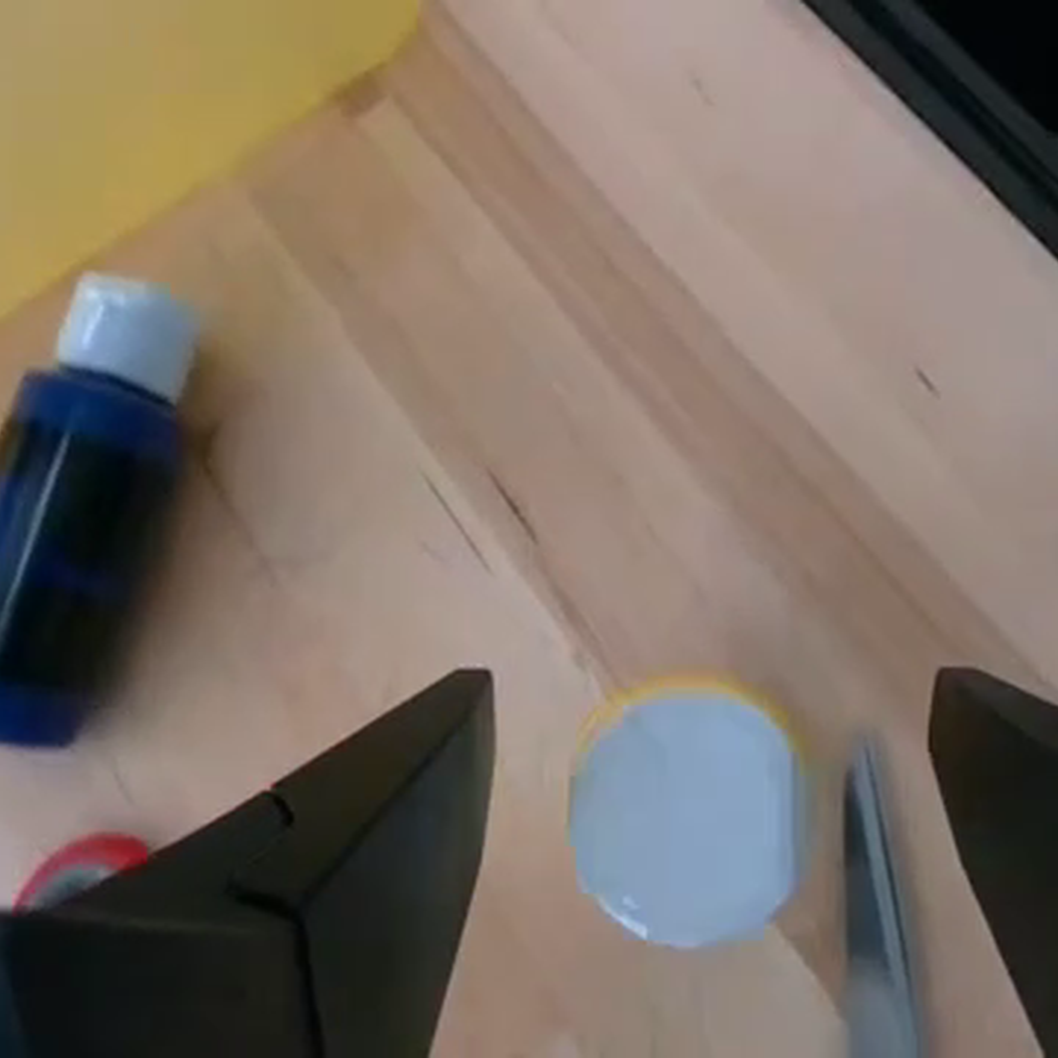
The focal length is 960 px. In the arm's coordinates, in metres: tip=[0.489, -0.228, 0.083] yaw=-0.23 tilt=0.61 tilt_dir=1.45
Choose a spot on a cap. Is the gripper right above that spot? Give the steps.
Cap: at (683, 824)
Spot straight below the gripper: (719, 704)
Gap right in the image: about -0.004 m
Gap up in the image: about -0.013 m
Image right, in the arm's axes = (cos(yaw), sin(yaw)) = (cos(-0.23), sin(-0.23)) = (0.974, -0.228)
Image up, in the arm's axes = (-sin(yaw), cos(yaw)) = (0.228, 0.974)
Move = gap right * image right + gap up * image up = -0.004 * (0.974, -0.228) + (-0.013) * (0.228, 0.974) = (-0.007, -0.012) m
New position = tip + move = (0.489, -0.228) + (-0.007, -0.012) = (0.482, -0.240) m
Length of the move = sqrt((-0.007)^2 + (-0.012)^2) = 0.014 m
Lined up (within 0.02 m)? 0.014 < 0.02, so yes
